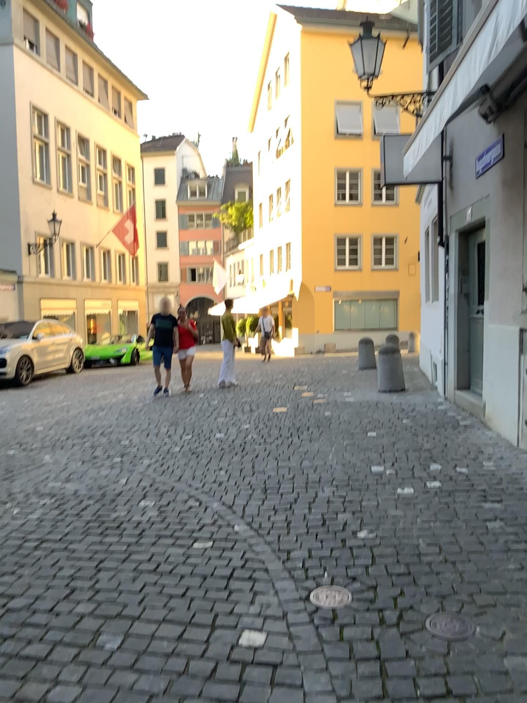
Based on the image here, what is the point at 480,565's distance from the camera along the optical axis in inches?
108

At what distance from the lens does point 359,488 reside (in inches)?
156

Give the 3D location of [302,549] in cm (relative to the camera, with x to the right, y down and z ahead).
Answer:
(21, 107, 306)

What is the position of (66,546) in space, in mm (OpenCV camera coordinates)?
(-1040, 1073, 3098)

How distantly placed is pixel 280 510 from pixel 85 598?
55.3 inches

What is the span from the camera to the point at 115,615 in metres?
2.40

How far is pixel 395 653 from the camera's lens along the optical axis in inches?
83.4

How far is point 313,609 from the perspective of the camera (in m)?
2.45

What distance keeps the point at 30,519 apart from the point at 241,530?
1.29m

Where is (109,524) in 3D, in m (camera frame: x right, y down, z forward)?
(-0.89, 1.06, 3.42)

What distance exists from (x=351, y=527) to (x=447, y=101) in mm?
2698

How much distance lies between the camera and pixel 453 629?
224 centimetres

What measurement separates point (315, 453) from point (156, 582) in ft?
8.04

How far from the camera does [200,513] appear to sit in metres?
3.61

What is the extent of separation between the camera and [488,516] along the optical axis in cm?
332

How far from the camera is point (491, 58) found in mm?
2684
